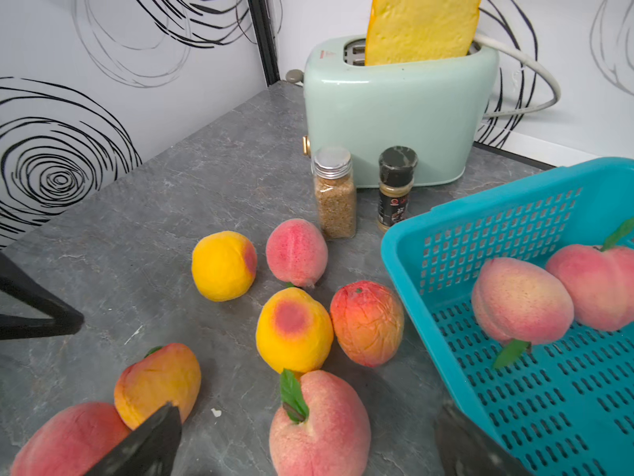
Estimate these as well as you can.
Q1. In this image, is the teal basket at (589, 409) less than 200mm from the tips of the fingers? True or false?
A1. false

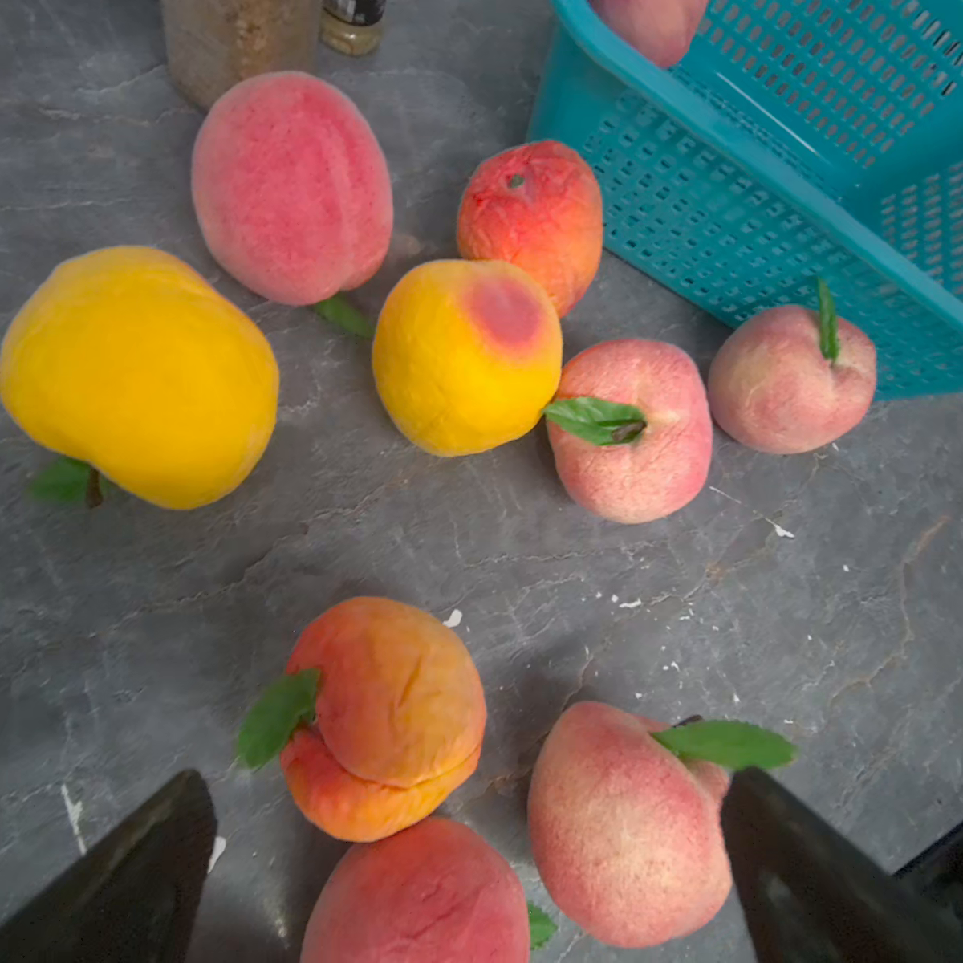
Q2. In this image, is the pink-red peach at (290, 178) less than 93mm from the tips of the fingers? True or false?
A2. false

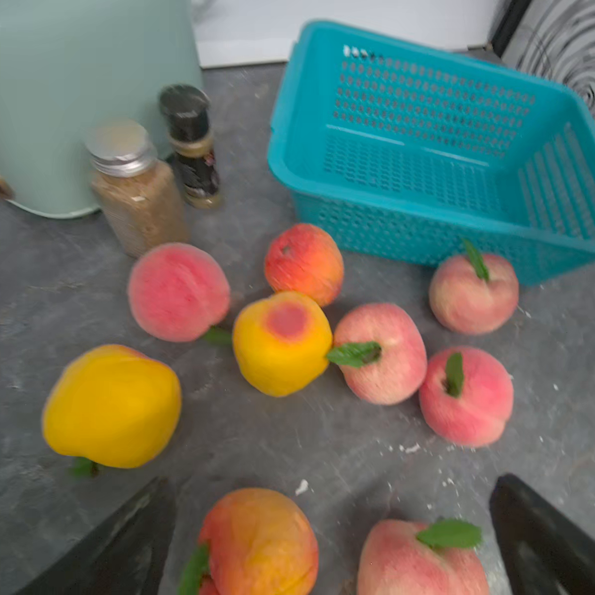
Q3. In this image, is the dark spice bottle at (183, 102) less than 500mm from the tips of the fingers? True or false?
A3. true

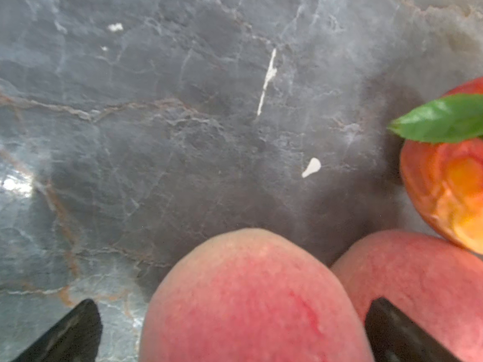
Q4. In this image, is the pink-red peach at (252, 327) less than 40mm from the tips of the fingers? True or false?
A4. true

